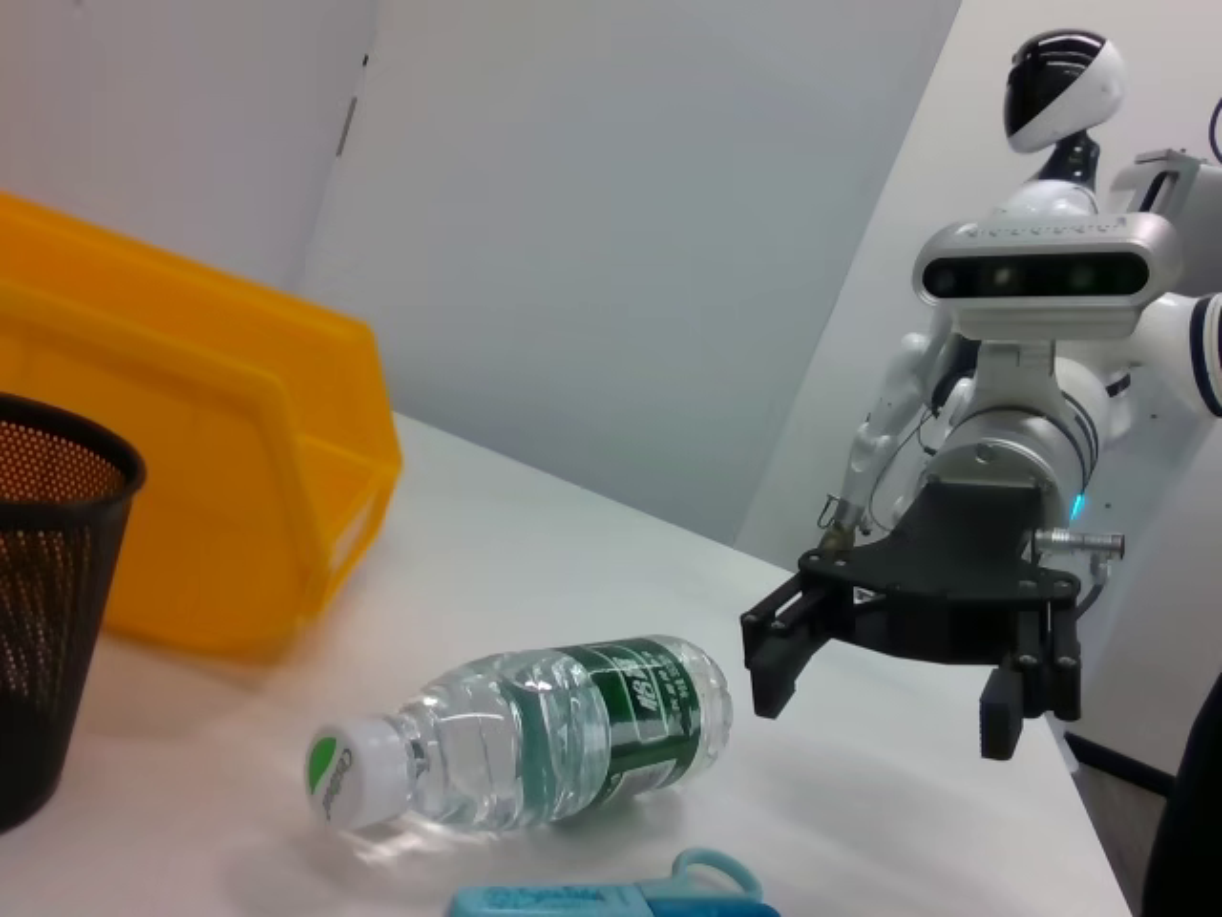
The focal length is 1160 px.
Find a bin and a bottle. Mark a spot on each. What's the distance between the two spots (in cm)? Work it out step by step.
Bin: pixel (193, 480), depth ≈ 41.8 cm
Bottle: pixel (526, 734), depth ≈ 38.7 cm
Difference in the image plane ≈ 14.7 cm
Depth difference = 41.8 - 38.7 = 3.1 cm
Straight-line distance = √(difference in the image plane² + depth difference²) = √(14.7² + 3.1²) = 15.0 cm
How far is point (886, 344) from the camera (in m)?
2.493
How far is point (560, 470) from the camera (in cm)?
92.9
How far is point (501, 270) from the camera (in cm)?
88.3
